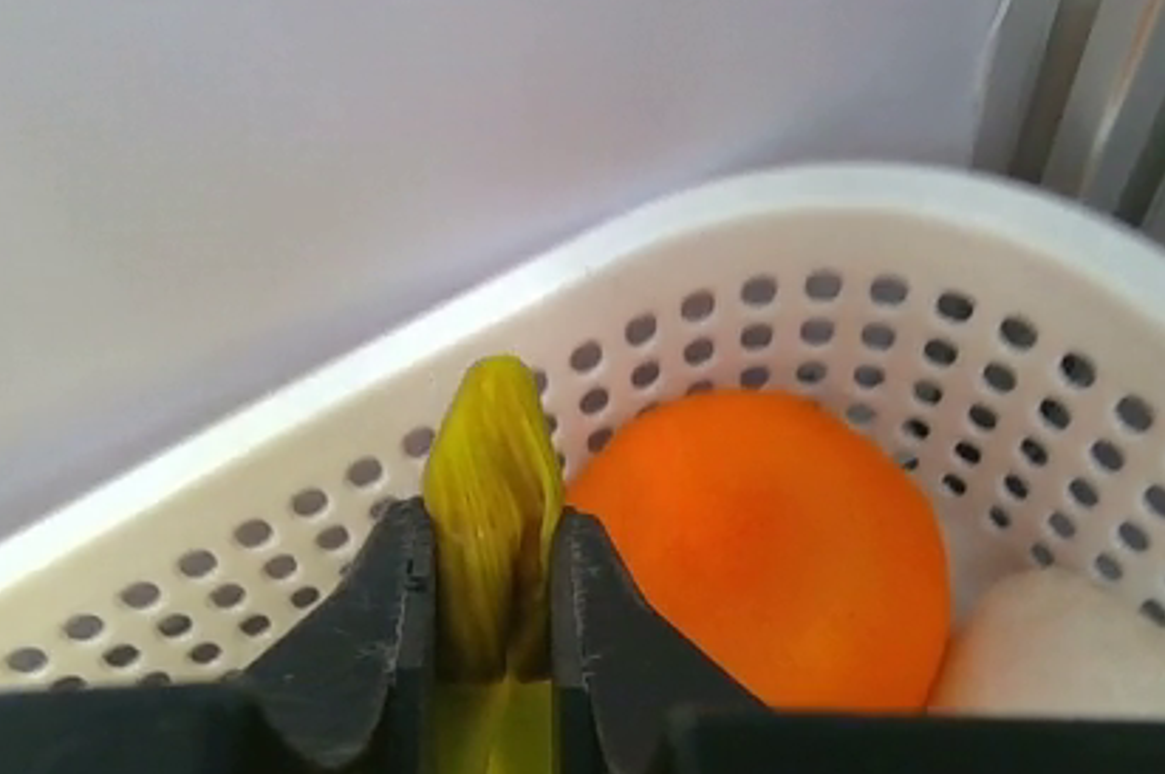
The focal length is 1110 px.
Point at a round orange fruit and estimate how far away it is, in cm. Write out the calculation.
Position in the image: (762, 524)
Opposite edges: (651, 412), (929, 689)
Apparent size = sqrt((929 - 651)^2 + (689 - 412)^2) = 392 px
True size ≈ 7.0 cm
Distance from the camera = focal length * true size / apparent size = 1110 * 7.0 / 392 = 19.8 cm
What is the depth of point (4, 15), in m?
0.14
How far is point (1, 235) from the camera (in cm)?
16.5
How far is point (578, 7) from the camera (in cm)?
16.7
